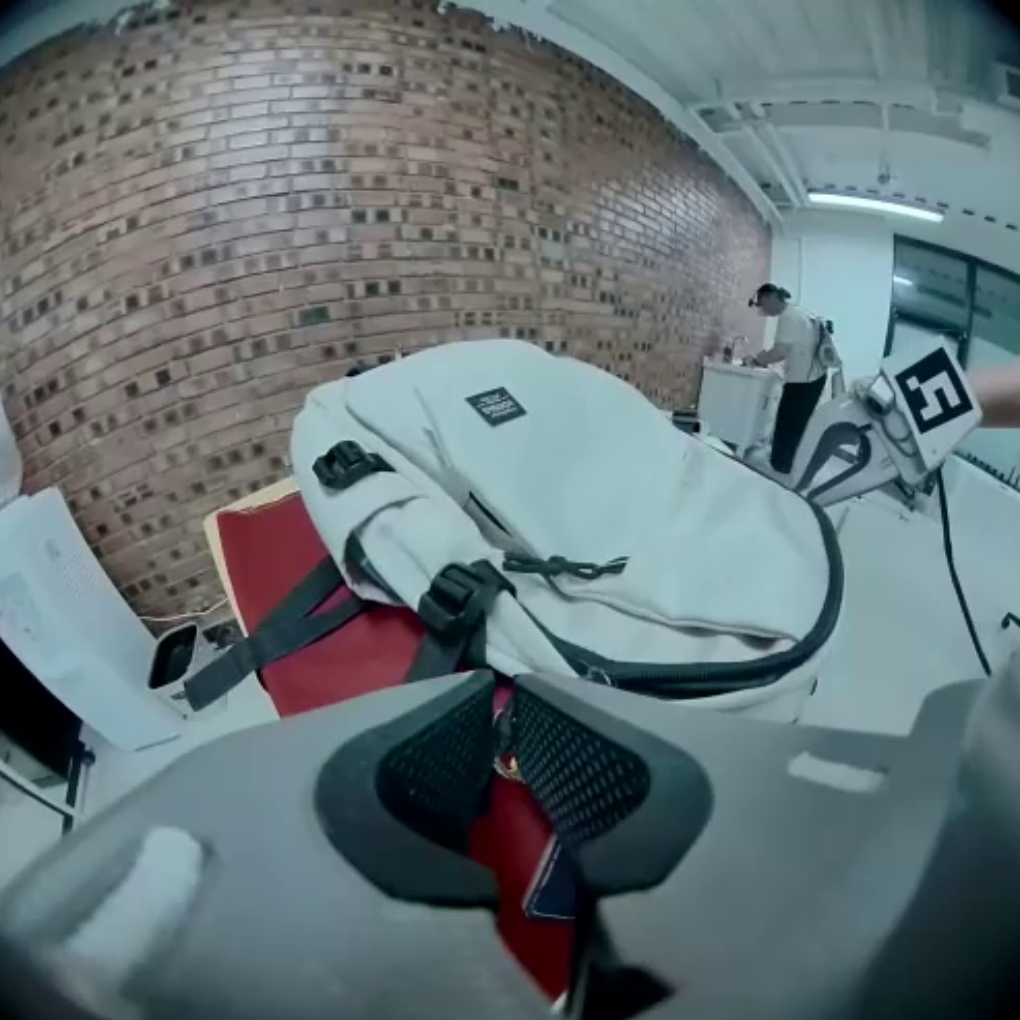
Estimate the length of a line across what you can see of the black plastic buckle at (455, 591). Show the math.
Real size ≈ 2.9 cm
Opposite edges: (439, 574), (481, 617)
Size in pixels = √((481 − 439)² + (617 − 574)²) = 60 px
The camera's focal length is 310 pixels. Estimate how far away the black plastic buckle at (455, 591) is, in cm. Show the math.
Distance = focal length × real size / size in pixels = 310 × 2.9 / 60 = 15.0 cm
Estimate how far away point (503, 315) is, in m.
1.08
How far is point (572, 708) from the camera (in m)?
0.08
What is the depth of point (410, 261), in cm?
82.0
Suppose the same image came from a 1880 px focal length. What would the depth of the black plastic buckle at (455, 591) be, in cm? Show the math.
Distance = focal length × real size / size in pixels = 1880 × 2.9 / 60 = 90.9 cm
